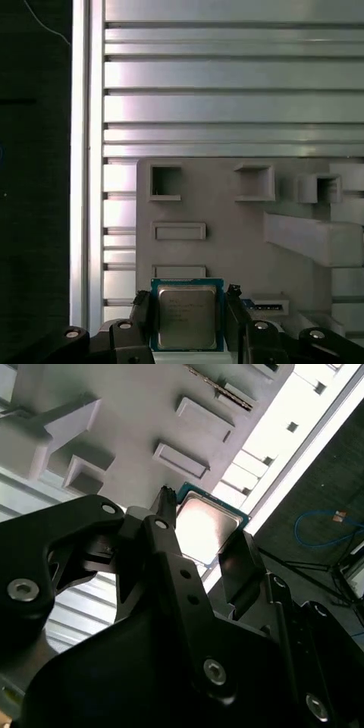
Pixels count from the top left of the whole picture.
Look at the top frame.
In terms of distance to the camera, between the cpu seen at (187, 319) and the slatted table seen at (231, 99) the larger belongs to the slatted table.
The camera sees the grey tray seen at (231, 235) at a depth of 0.336 meters.
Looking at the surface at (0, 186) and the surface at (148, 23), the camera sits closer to the surface at (148, 23).
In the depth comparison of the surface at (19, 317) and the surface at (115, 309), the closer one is the surface at (115, 309).
